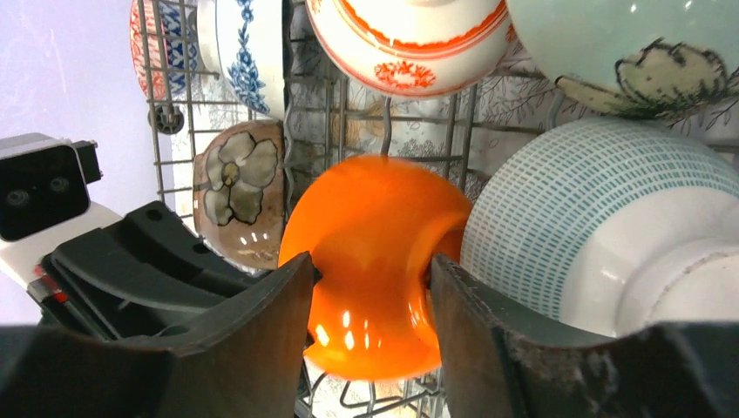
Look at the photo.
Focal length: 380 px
**Question:** Before grasping the flower near (240,161), does the gripper need to go left?
A. No B. Yes
**Answer:** B

**Question:** If the hand keeps moving straight where it points, how far until the fingertips are level with the orange bowl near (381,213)?
**Answer:** 1.3 cm

**Question:** By how much should the gripper move forward to bring its tips level with the flower near (240,161)?
A. 17.9 cm B. 12.0 cm
**Answer:** B

**Question:** How far is the orange bowl displaced sideways from the gripper fingers?
**Answer:** 0.4 cm right

